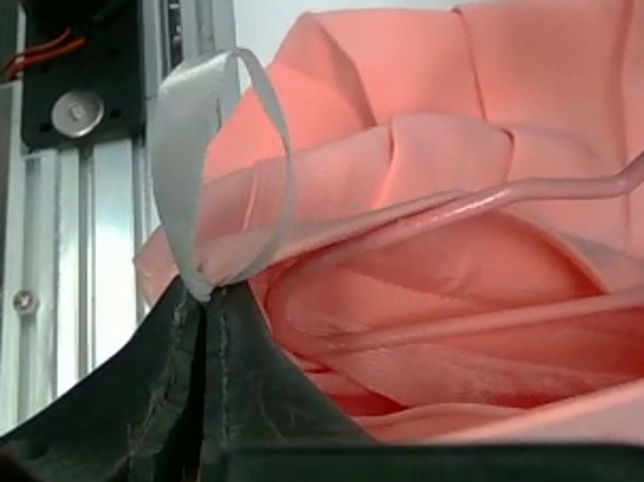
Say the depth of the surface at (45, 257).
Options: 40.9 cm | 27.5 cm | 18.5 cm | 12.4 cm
40.9 cm
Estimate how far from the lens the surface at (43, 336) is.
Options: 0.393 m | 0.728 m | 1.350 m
0.393 m
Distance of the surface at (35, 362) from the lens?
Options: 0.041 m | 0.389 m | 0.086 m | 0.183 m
0.389 m
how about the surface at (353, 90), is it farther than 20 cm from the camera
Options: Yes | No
Yes
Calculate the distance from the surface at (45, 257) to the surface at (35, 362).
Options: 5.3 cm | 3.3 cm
5.3 cm
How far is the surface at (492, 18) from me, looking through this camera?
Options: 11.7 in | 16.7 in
16.7 in
